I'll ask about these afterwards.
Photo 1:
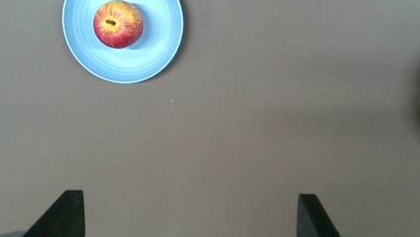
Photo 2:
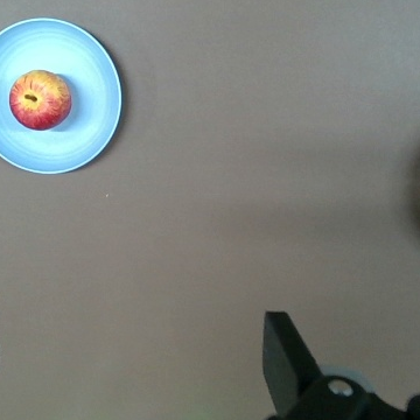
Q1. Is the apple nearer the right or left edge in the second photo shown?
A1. left

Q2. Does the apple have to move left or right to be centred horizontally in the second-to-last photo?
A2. right

